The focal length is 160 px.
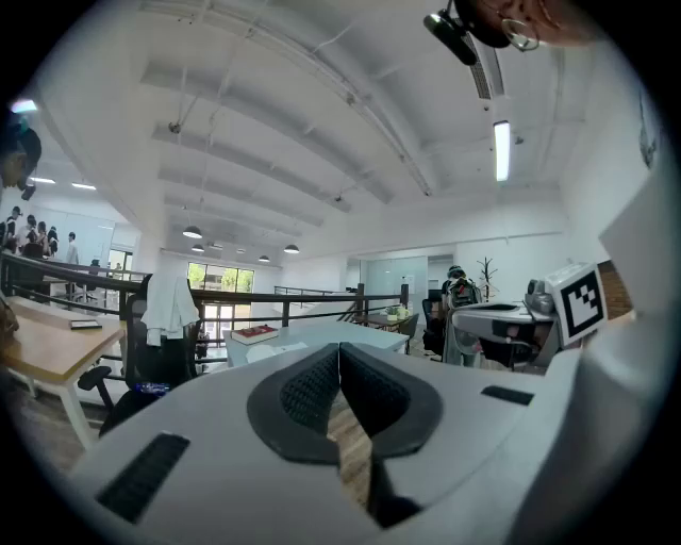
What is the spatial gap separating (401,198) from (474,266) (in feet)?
8.62

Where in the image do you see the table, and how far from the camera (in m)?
(368, 331), 1.370 m

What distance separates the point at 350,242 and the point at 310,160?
2.86 m

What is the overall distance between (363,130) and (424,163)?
4.552 ft

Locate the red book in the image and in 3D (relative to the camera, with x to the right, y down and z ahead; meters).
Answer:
(256, 333), at (-0.525, 0.418, 0.920)

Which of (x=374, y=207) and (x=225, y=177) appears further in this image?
(x=374, y=207)

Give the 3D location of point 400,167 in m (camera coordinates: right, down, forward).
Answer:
(1.357, -2.231, 3.074)

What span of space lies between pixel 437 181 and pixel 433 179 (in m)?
0.12

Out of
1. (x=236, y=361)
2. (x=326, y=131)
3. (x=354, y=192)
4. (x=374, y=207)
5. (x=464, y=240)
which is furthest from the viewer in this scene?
(x=374, y=207)

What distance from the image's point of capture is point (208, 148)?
2250 millimetres

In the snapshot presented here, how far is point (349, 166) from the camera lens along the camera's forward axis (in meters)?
3.18

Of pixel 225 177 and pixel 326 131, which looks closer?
pixel 326 131

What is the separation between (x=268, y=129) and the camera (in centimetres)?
222.4

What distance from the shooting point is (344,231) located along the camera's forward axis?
5570 millimetres

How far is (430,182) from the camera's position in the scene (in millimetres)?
3122

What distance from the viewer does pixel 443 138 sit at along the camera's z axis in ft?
6.83

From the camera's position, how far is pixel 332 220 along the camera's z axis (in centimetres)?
598.2

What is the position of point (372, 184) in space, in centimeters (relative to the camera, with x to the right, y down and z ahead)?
(87.2, -216.6, 381.7)

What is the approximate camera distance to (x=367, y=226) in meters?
4.97
